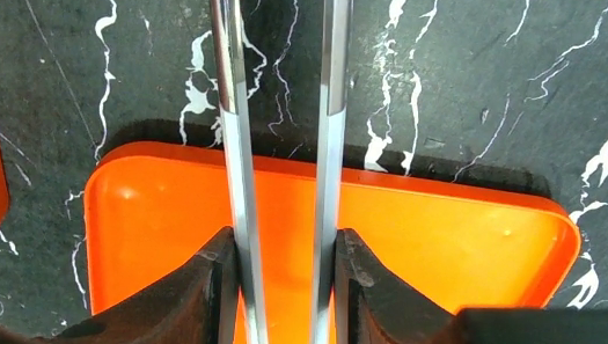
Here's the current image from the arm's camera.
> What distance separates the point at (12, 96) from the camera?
167mm.
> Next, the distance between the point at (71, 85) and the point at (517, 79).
148mm.
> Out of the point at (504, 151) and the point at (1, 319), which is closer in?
The point at (504, 151).
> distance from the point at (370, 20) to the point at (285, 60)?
29mm.
